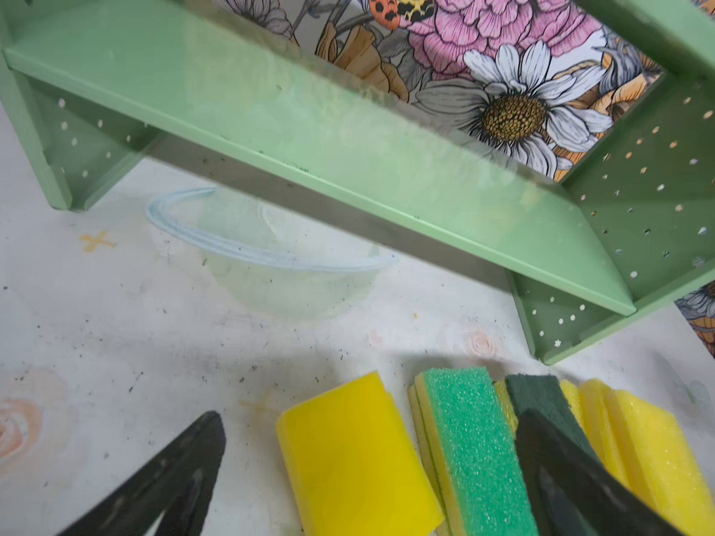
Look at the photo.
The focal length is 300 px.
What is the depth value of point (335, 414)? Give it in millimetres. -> 197 mm from the camera.
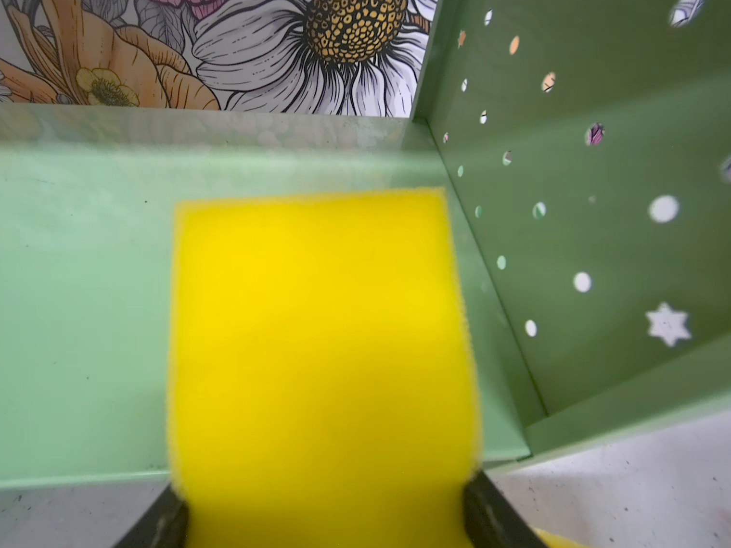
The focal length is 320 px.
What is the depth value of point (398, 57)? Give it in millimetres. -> 361 mm from the camera.
